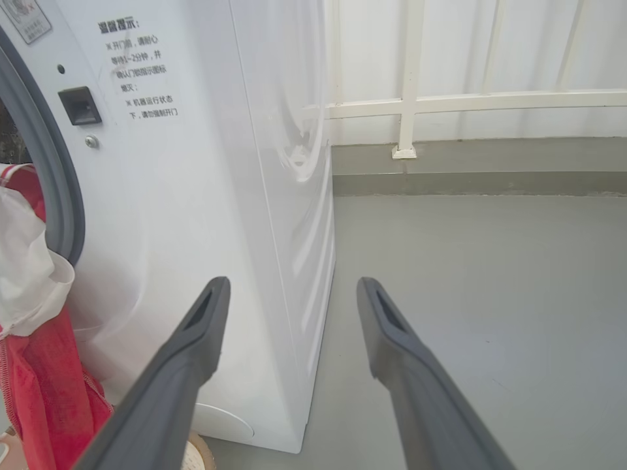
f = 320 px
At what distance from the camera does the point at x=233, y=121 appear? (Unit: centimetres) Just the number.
17.6

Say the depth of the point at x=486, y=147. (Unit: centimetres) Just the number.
100.3

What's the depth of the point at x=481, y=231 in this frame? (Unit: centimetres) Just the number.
78.0

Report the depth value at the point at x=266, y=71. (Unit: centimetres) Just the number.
22.3

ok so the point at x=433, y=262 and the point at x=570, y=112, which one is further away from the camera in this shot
point at x=570, y=112

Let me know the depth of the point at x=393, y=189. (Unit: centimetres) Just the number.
92.6

